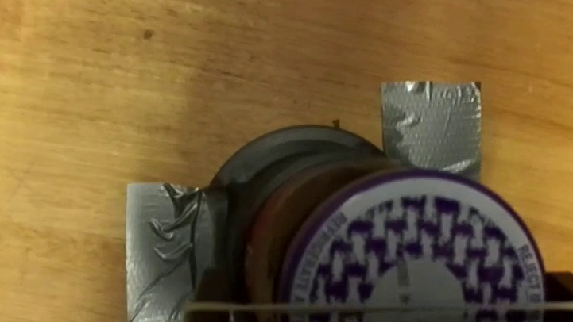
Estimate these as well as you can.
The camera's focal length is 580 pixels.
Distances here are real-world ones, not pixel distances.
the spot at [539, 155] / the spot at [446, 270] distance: 17.3 centimeters.
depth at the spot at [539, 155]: 27.9 centimeters.
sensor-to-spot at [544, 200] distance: 28.0 centimeters.
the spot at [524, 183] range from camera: 27.9 centimeters.
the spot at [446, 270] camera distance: 13.0 centimeters.
